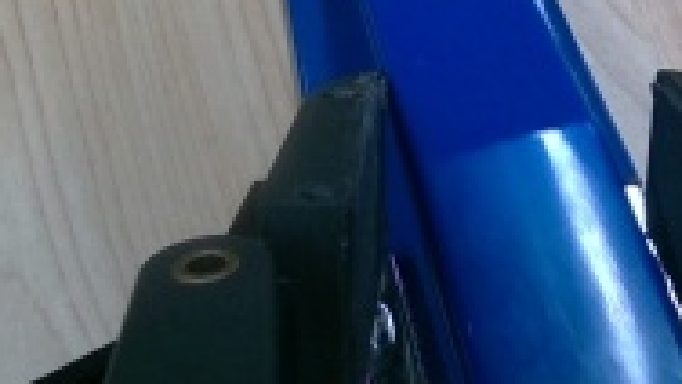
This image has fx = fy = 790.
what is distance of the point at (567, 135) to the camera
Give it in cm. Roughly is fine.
It's roughly 10 cm from the lens.
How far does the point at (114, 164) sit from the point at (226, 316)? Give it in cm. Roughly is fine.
Straight line: 10 cm.
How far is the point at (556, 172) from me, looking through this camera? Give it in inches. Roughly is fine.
Close to 4 in.
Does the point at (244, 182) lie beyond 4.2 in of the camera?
Yes
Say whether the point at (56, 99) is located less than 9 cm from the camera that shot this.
No
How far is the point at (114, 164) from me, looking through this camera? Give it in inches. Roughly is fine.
The camera is 6 in from the point at (114, 164).
